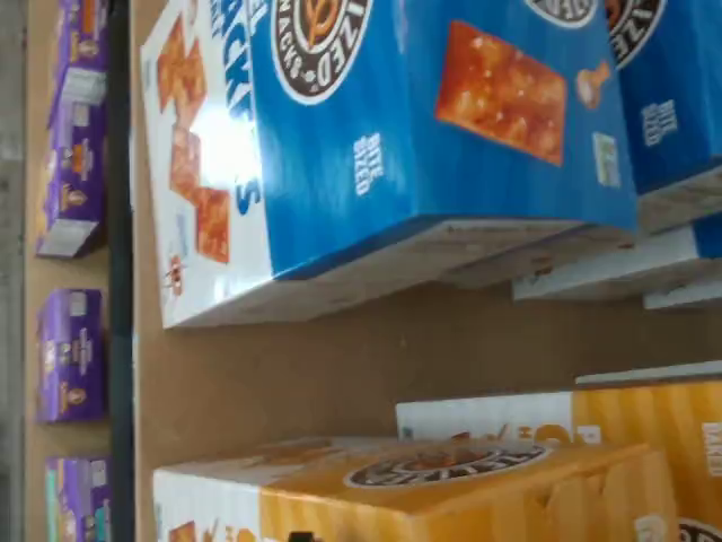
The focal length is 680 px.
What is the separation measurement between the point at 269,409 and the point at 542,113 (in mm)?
228

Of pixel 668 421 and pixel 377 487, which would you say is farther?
pixel 668 421

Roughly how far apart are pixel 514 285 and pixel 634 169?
0.213m

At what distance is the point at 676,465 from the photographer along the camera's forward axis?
0.226 metres

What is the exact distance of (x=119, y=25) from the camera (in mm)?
381

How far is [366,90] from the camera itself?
16.3cm

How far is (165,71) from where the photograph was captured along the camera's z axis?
0.301 m

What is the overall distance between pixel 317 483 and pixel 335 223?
68 millimetres

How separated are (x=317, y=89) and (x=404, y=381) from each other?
0.757ft

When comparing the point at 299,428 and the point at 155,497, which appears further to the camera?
the point at 299,428

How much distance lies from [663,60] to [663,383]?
0.359ft

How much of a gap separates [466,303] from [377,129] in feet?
0.901

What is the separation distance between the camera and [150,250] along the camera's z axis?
12.78 inches

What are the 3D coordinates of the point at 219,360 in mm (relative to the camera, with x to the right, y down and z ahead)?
(-74, 38, 332)

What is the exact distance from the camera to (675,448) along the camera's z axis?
22.6 cm

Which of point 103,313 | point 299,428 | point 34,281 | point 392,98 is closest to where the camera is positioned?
point 392,98

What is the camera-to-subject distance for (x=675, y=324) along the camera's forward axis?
1.707 ft

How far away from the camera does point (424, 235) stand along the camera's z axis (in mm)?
165

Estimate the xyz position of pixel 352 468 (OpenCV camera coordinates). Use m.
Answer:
(-0.005, 0.052, 0.194)

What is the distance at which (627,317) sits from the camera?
0.493 meters

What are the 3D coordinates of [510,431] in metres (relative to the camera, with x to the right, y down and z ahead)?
(0.061, 0.064, 0.295)

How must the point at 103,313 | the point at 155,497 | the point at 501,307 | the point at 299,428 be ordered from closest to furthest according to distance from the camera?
1. the point at 155,497
2. the point at 299,428
3. the point at 501,307
4. the point at 103,313

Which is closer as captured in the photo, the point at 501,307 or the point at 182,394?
the point at 182,394
